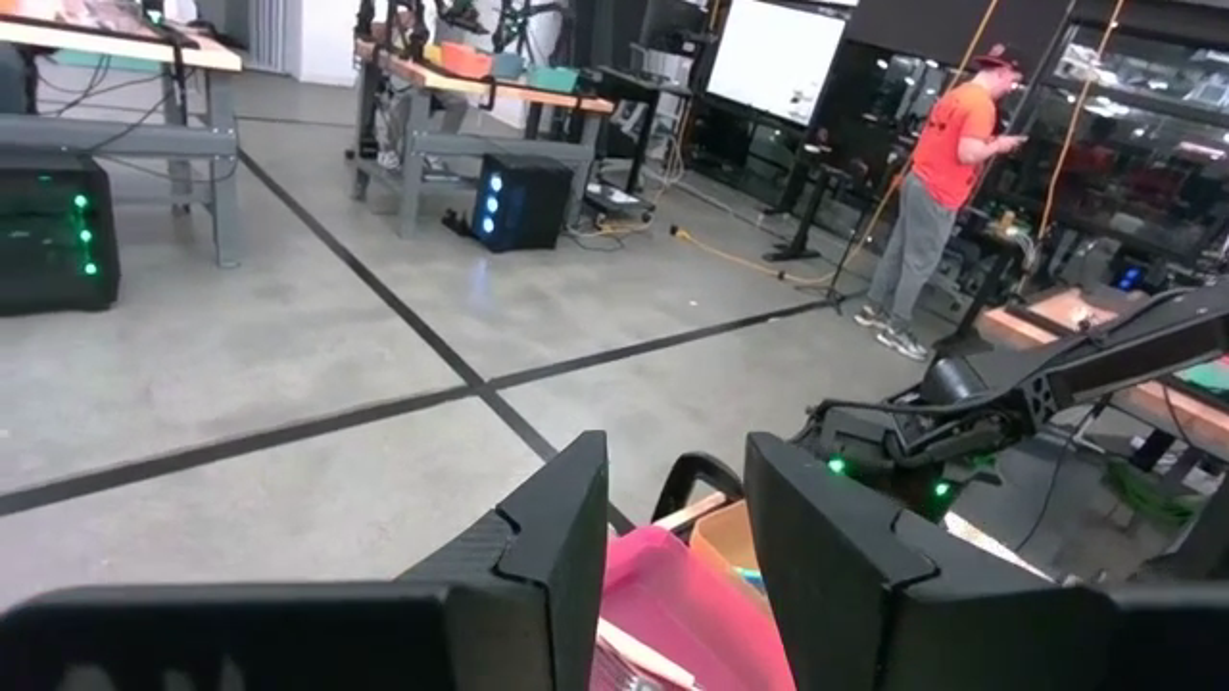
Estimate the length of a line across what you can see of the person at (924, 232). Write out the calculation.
Actual size: about 158.1 cm
Endpoints: (878, 328), (1009, 61)
Size in pixels = sqrt((1009 - 878)^2 + (328 - 61)^2) = 297 px
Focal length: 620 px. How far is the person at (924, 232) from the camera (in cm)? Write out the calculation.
Depth = focal length * actual size / size in pixels = 620 * 158.1 / 297 = 330.0 cm
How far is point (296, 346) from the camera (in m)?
2.244
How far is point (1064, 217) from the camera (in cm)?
427.2
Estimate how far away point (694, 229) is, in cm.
477.5
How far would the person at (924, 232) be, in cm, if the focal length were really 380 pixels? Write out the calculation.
Depth = focal length * actual size / size in pixels = 380 * 158.1 / 297 = 202.3 cm
